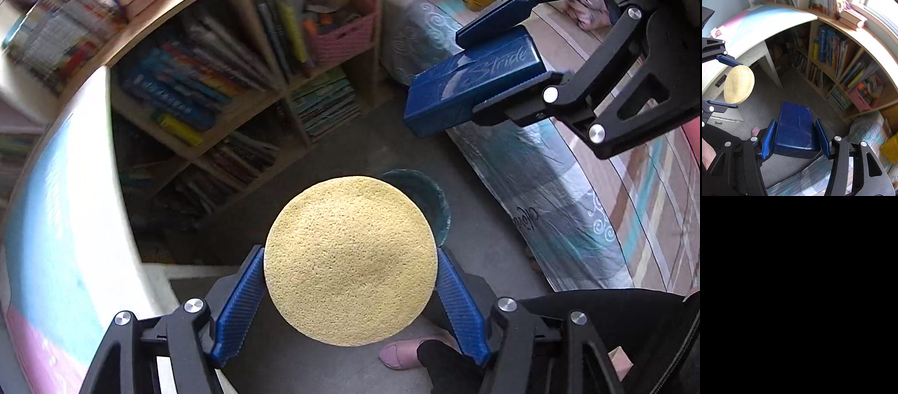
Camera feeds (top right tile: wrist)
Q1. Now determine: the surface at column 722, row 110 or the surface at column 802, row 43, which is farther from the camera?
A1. the surface at column 802, row 43

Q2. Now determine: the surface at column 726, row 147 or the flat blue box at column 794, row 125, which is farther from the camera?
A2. the flat blue box at column 794, row 125

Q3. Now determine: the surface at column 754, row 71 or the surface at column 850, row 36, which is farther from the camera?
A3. the surface at column 754, row 71

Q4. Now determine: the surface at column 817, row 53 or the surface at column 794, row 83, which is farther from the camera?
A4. the surface at column 794, row 83

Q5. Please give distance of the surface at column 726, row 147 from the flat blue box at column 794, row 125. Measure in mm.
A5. 79 mm

